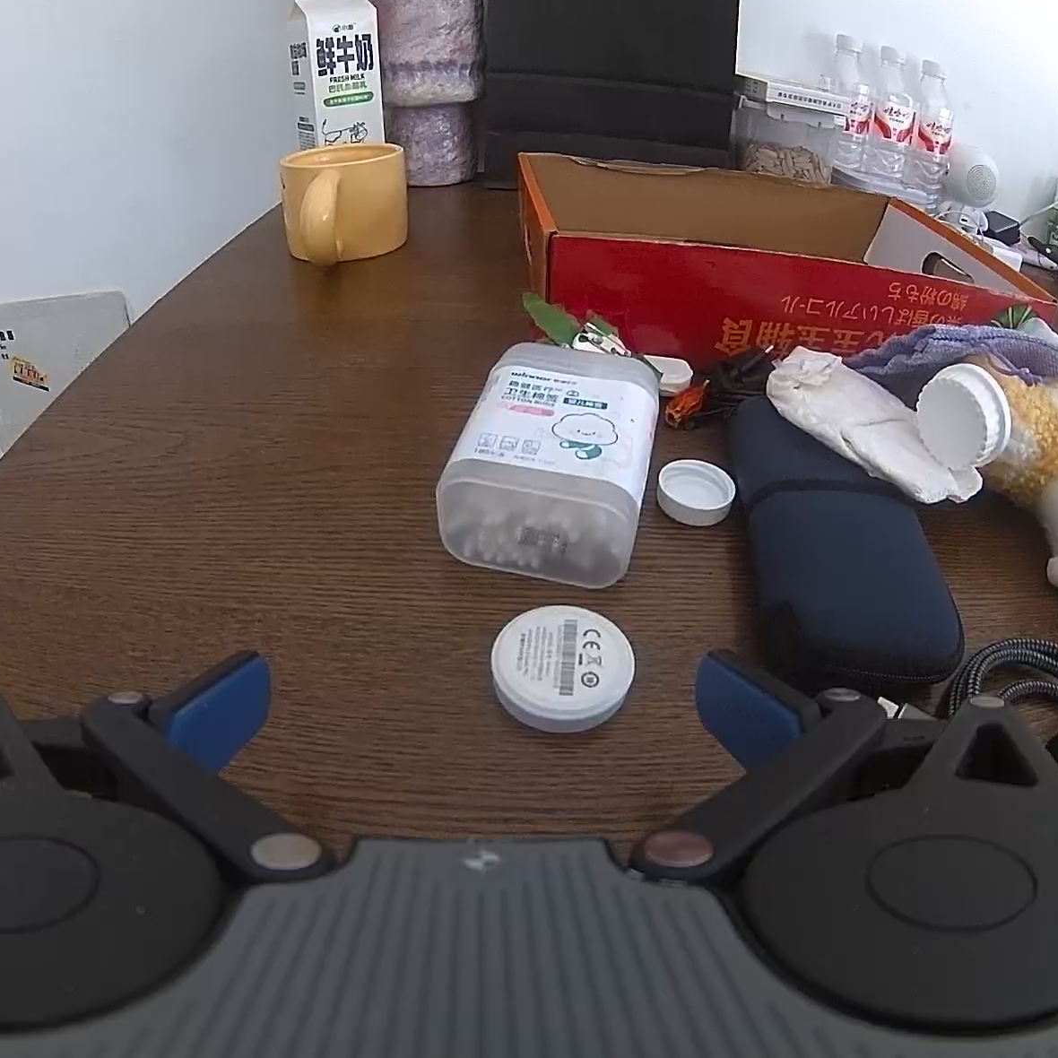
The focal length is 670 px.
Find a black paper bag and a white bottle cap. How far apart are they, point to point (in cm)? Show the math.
Black paper bag: at (610, 28), depth ≈ 53.8 cm
White bottle cap: at (565, 667), depth ≈ 18.1 cm
Gap across the image ≈ 51.6 cm
Depth gap = 53.8 - 18.1 = 35.7 cm
Straight-line distance = sqrt(gap across the image^2 + depth gap^2) = sqrt(51.6^2 + 35.7^2) = 62.7 cm
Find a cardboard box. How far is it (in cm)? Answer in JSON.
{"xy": [704, 263], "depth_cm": 28.6}
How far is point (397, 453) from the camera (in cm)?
27.7
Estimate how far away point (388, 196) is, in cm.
45.5
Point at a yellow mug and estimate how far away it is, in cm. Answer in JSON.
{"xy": [345, 194], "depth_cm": 43.2}
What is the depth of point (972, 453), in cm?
20.1
